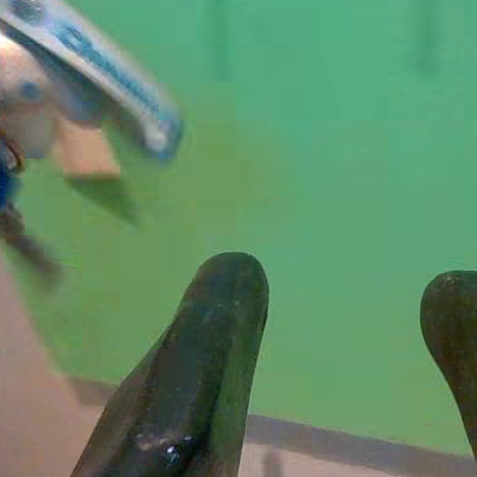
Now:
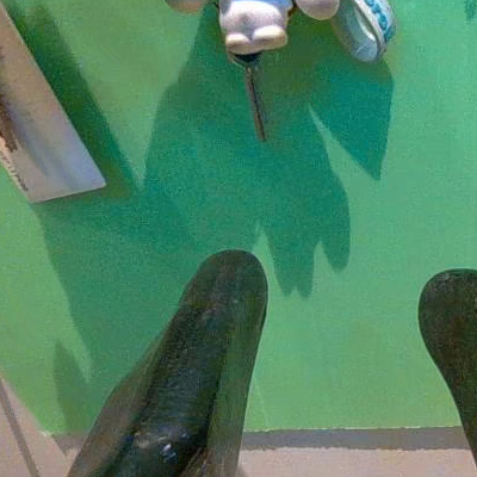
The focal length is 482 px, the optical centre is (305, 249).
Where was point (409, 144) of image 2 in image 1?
[334, 177]
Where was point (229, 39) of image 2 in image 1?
moved
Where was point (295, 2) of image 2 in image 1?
moved
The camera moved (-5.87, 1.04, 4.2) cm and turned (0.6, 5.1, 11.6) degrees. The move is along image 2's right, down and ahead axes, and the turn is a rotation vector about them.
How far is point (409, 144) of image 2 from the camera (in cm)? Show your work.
In image 1: (334, 177)
Lens distortion: small
Corrected for the turn = (334, 177) rotated by (-0.6, -5.1, -11.6) degrees = (277, 182)
Parallax in x = 277 − 409 = -132 px
Pixels from centre = 277 − 305 = -28 px
Depth = (focal length × move right − pixels from centre × move ahead) ÷ parallax = (482 × (-5.87) − (-28) × 4.2) ÷ (-132) = (-2829.34 − (-117.6)) ÷ (-132) = -2711.74 ÷ (-132) = 20.5 cm
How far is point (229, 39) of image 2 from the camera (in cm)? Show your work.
In image 1: it moved, so can't triangulate
Depth by eye ≈ 15.3 cm
